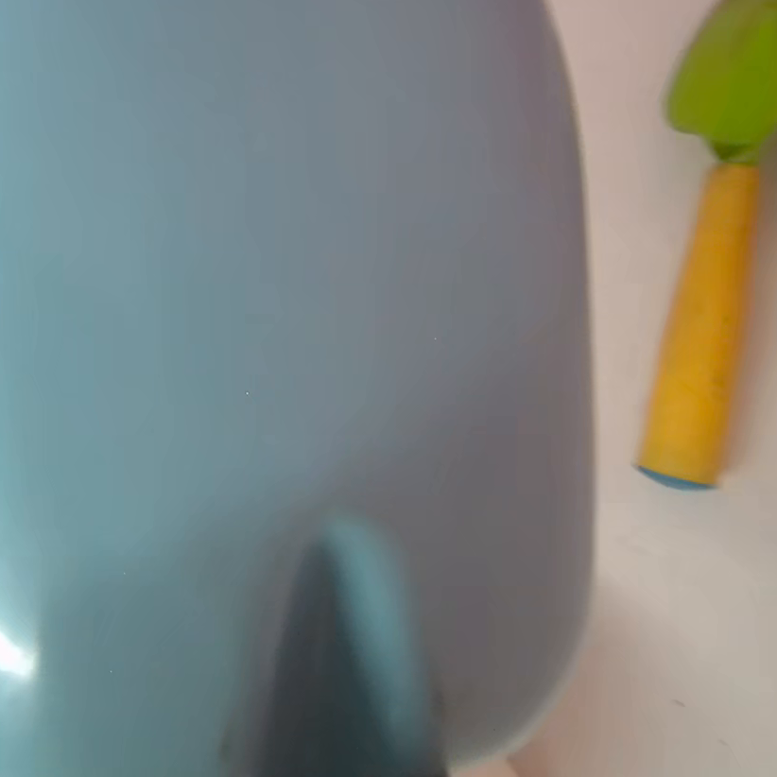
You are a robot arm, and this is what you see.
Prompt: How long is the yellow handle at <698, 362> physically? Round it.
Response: Around 10 cm long.

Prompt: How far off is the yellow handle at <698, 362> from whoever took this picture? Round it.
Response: Its depth is about 21 cm.

